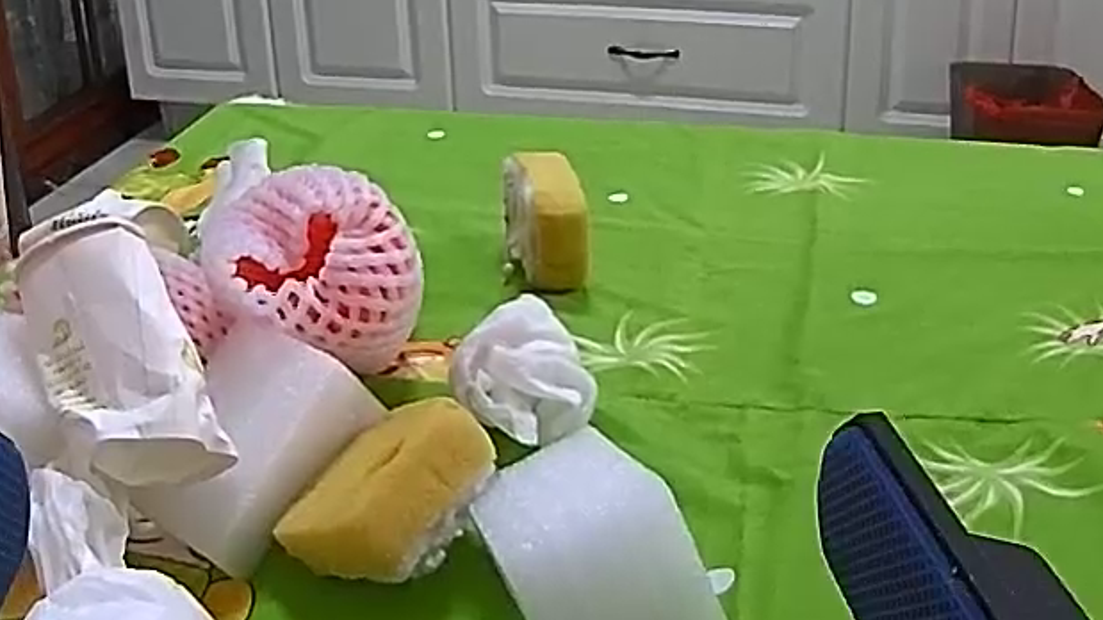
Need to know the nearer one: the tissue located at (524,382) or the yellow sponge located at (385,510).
the yellow sponge

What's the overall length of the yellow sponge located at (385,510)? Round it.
3 inches

